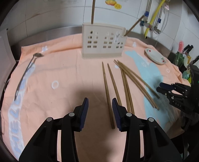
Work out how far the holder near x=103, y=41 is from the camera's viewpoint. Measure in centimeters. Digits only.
26.4
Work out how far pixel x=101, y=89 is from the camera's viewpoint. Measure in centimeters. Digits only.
21.7
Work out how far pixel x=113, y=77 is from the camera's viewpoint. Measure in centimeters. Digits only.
25.4
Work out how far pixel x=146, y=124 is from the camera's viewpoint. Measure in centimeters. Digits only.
6.3
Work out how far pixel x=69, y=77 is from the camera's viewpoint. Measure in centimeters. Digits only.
22.6
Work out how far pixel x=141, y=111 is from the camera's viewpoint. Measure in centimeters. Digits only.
18.3
